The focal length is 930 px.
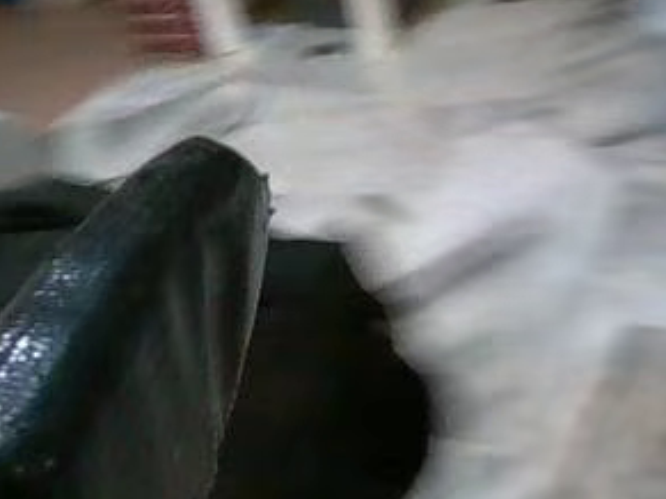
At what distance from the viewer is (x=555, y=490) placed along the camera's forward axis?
99.1 cm

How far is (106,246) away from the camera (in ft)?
0.255

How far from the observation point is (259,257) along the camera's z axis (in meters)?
0.102

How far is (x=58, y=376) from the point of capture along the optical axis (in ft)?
0.214

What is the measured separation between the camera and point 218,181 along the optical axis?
0.091 metres

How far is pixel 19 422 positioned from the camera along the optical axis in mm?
63
